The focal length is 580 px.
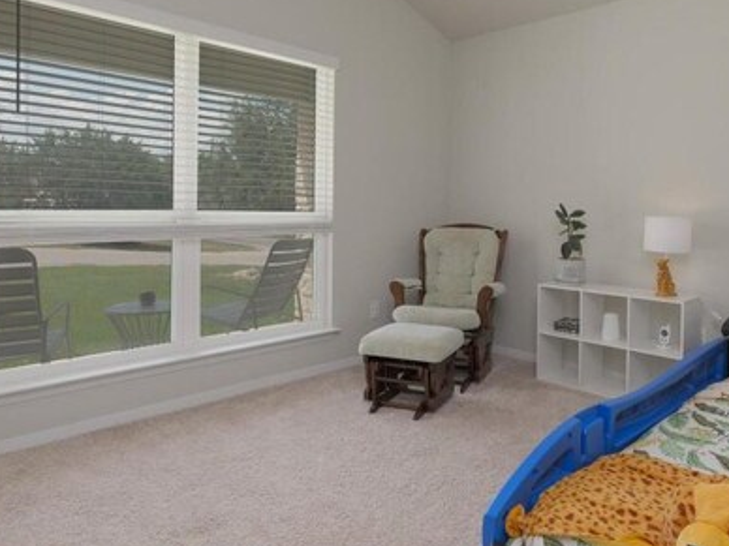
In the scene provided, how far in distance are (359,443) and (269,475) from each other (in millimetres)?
458

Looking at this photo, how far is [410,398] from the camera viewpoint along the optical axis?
3393 mm

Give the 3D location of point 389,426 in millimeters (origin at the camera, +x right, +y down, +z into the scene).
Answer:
(147, 771, 3009)

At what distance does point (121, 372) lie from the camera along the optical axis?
3.18m

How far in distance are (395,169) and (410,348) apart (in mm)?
1644

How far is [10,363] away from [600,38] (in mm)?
3756

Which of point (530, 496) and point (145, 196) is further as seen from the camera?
point (145, 196)

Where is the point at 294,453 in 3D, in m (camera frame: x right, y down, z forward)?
(-0.29, 0.80, 2.75)

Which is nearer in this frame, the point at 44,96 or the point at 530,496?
the point at 530,496

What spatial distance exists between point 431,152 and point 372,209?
2.44ft

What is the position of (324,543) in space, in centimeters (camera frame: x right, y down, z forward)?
(-12, 89, 204)

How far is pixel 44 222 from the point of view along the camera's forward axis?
2955mm

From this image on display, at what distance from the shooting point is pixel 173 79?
129 inches

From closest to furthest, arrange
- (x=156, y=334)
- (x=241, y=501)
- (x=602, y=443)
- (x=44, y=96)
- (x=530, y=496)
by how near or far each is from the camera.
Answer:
(x=530, y=496)
(x=602, y=443)
(x=241, y=501)
(x=44, y=96)
(x=156, y=334)

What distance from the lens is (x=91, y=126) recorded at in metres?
3.03

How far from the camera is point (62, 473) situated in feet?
8.71

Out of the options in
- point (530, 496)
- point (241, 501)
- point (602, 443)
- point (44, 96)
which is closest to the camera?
point (530, 496)

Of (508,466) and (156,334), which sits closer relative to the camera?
(508,466)

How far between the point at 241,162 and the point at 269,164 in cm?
19

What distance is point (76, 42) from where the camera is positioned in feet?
9.65

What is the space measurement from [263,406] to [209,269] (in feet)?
2.77

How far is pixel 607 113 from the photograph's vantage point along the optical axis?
3549 mm

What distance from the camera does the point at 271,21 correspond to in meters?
3.52
